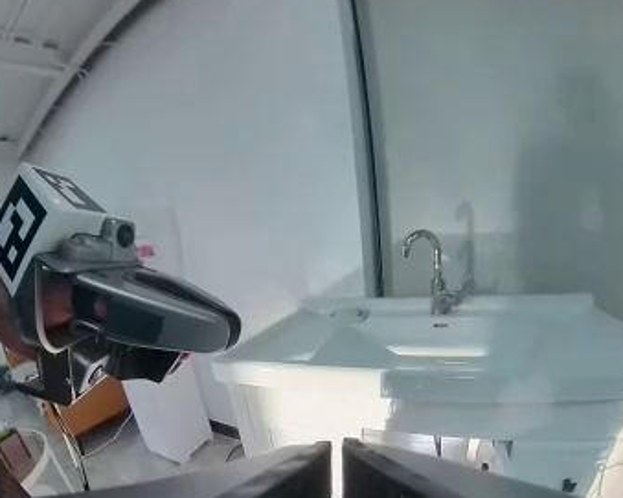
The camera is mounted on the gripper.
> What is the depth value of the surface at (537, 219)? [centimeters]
77.1 cm.
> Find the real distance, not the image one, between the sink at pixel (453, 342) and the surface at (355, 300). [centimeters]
34.6 cm.
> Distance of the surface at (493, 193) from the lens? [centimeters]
83.5 cm.
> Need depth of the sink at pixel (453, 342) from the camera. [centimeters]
69.8 cm.
